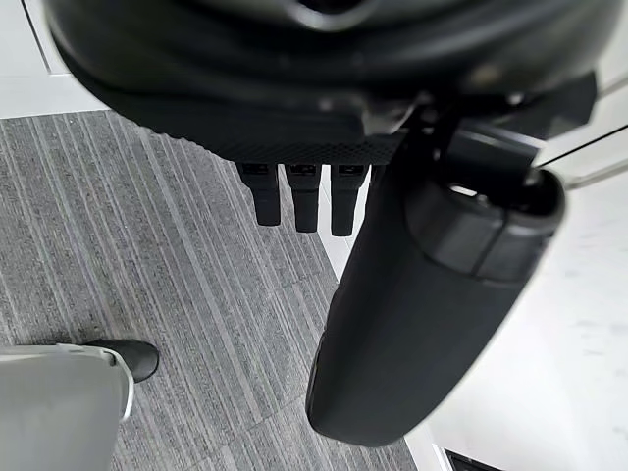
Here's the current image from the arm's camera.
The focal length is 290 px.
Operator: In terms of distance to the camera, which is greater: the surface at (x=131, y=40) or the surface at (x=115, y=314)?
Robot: I think the surface at (x=115, y=314).
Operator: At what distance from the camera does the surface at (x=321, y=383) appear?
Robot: The surface at (x=321, y=383) sits about 6.7 cm away.
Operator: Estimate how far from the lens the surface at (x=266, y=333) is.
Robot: Close to 59.1 cm.
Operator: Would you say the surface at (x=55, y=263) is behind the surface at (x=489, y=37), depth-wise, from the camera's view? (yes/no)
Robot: Yes
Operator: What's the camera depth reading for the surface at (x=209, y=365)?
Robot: 53.3 cm or so.
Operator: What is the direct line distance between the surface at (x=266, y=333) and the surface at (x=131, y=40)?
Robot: Estimated: 59.2 cm.
